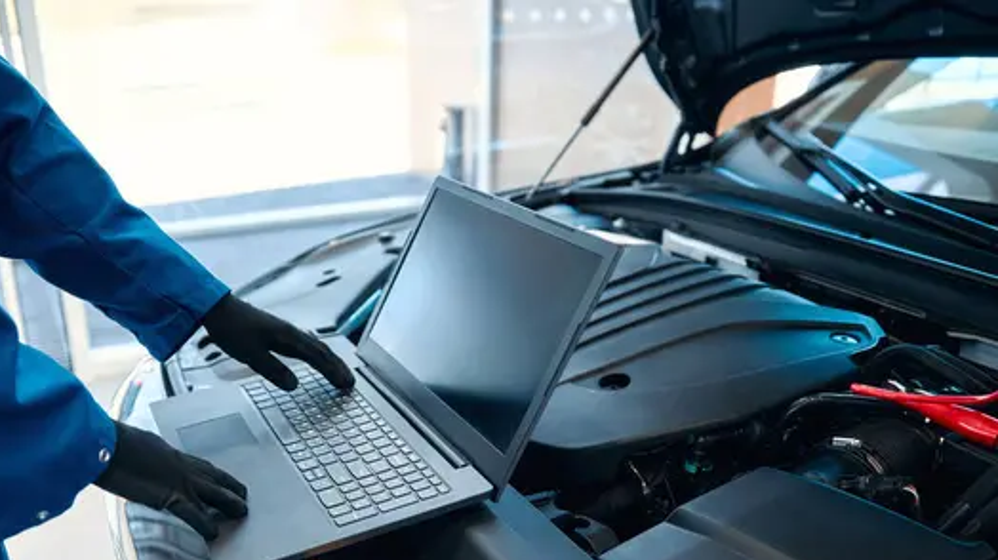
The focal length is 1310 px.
The estimate for the length of the laptop is 1.6 feet.
From the viewpoint of this photo, the laptop is 4.5 feet away.
Along the camera's viewing axis, the black glove @ (172, 480) is 3.9 feet out.
From the laptop @ (408, 389) to the black glove @ (172, 480) it is 1.0 feet.
